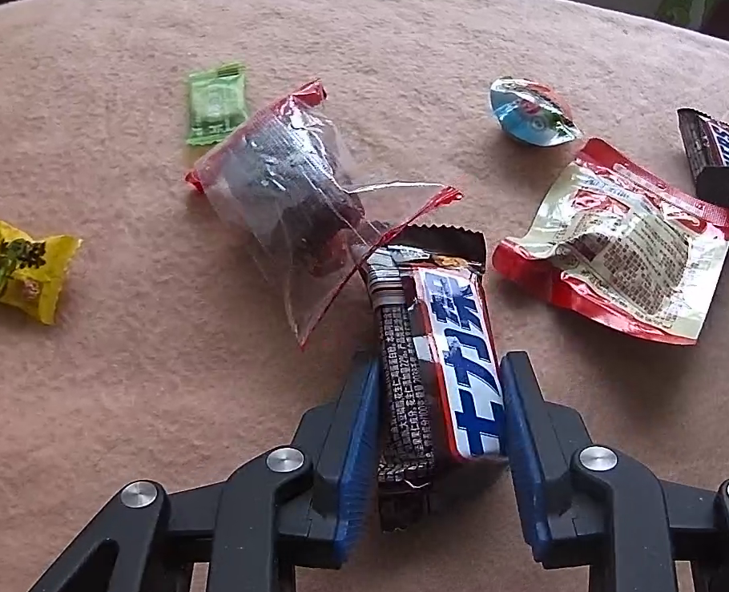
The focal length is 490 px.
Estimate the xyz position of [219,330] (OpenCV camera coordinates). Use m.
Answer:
(-0.041, 0.010, 0.134)

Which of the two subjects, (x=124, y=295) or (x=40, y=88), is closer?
(x=124, y=295)

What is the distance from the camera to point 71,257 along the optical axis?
129 millimetres

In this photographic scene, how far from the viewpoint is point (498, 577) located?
107 mm

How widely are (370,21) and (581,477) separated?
0.225 meters

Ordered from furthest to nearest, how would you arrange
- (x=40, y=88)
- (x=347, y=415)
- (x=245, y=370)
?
(x=40, y=88)
(x=245, y=370)
(x=347, y=415)

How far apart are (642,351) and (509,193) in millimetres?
75

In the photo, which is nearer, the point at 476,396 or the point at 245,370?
the point at 476,396

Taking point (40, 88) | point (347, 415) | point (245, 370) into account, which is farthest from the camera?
point (40, 88)

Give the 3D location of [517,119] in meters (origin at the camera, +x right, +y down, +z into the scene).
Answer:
(0.057, -0.067, 0.173)

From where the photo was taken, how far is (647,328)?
130 mm

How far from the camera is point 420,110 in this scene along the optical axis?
189 mm

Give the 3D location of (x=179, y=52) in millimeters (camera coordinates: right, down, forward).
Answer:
(-87, -104, 189)

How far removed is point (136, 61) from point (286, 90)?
0.074 m

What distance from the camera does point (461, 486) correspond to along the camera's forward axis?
0.106m

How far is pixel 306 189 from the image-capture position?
12.9 centimetres

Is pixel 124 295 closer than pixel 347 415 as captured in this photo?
No

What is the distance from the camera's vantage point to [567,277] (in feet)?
0.477

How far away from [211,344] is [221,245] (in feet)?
0.107

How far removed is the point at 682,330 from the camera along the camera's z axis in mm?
128

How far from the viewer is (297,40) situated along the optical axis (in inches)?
8.00

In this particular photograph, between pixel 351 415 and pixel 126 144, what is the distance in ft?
0.446
